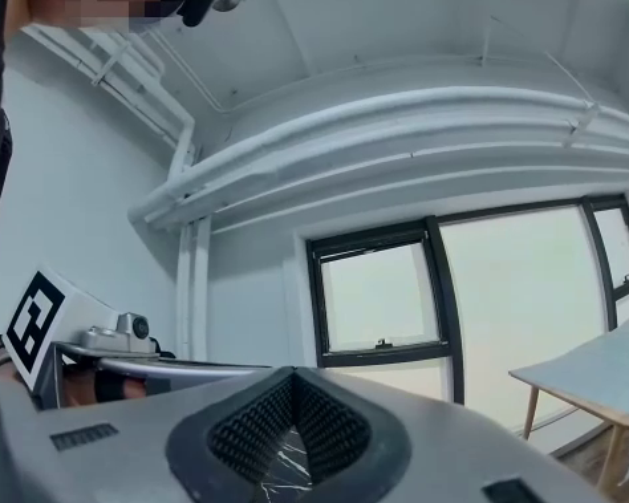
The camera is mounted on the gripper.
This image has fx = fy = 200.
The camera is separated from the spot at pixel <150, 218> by 1.25 metres.
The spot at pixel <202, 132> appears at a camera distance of 1.68 metres.
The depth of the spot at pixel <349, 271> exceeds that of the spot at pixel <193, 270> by 0.25 metres.
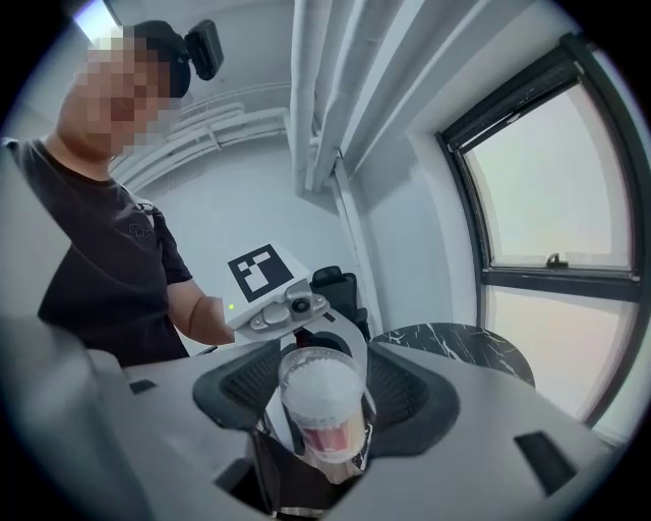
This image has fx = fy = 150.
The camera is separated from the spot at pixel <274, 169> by 1.51 metres.
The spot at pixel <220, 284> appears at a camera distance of 1.43 metres.
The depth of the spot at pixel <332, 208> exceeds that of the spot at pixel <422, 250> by 0.82 metres.
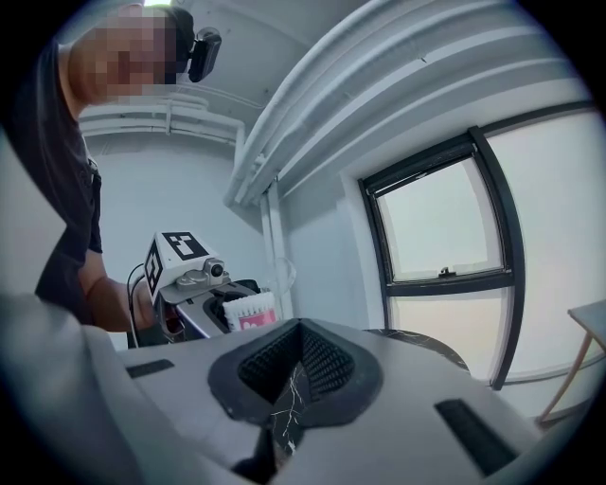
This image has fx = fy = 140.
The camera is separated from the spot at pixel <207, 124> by 1.05 metres.
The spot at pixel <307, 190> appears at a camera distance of 1.17 metres.
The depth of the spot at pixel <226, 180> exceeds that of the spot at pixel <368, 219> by 0.45 metres.
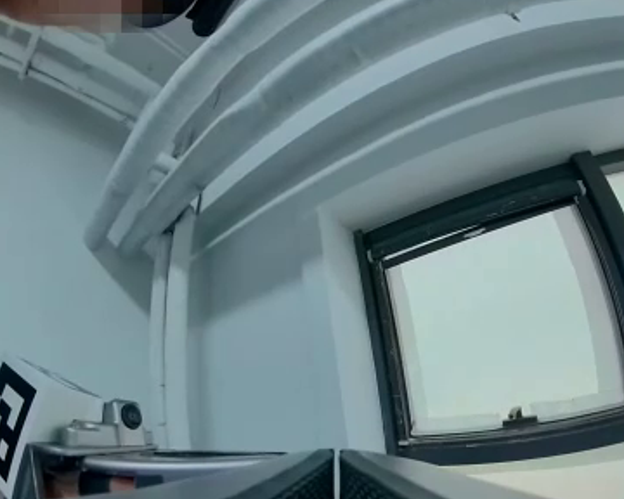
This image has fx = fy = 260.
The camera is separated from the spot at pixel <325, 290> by 0.78 metres.
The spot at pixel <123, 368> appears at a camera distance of 1.05 metres.
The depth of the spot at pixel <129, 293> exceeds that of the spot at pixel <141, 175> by 0.33 metres.
